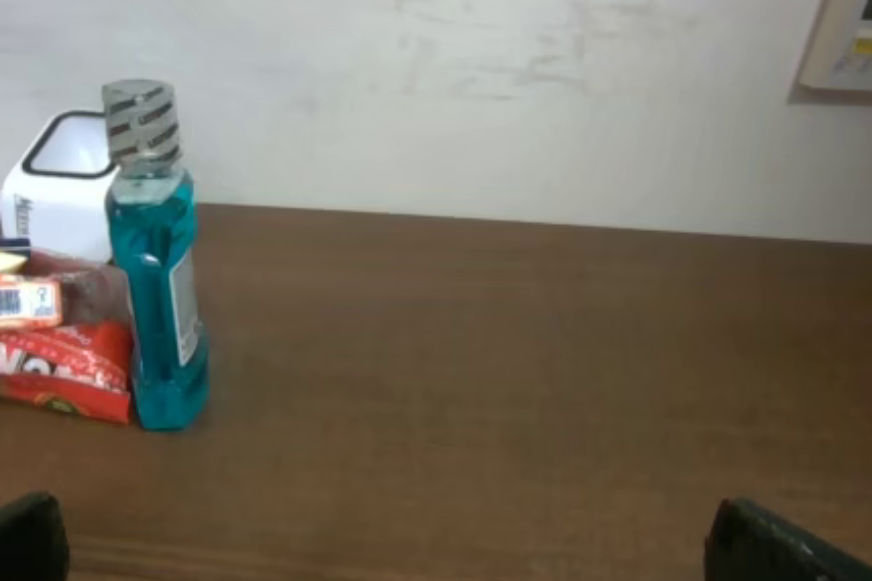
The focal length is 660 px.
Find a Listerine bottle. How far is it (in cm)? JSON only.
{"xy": [151, 194], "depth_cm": 30.1}
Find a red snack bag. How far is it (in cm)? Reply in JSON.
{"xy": [56, 367], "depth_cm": 34.7}
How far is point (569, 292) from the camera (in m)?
0.518
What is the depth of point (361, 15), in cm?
55.1
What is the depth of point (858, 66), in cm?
55.3
